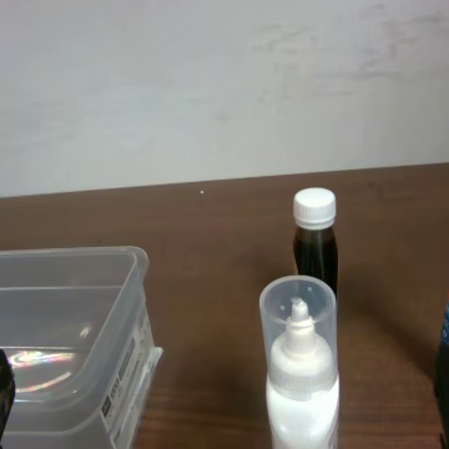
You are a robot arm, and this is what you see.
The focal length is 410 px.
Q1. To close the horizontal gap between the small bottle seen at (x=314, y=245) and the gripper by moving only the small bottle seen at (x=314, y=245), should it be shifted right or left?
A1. left

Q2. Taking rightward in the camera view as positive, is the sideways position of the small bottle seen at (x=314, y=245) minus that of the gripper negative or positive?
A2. positive

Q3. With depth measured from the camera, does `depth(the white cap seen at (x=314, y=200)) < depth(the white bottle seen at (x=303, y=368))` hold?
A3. no

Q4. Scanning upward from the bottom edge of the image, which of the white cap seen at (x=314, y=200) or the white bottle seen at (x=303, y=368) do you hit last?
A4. the white cap

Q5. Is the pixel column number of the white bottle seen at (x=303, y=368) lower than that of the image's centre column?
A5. no

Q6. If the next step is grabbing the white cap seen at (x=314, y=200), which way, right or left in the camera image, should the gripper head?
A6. right

